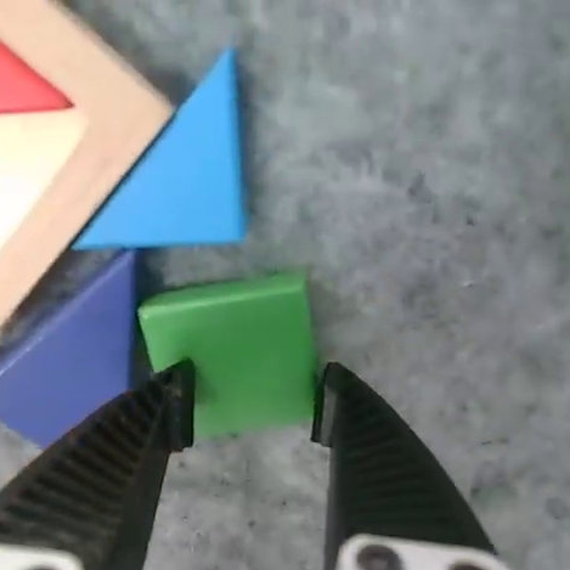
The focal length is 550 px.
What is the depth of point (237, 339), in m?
0.115
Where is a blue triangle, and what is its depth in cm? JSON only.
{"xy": [186, 182], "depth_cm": 10.1}
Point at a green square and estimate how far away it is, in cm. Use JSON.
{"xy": [233, 346], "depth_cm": 11.6}
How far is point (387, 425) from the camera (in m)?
0.102
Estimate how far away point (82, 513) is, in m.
0.083
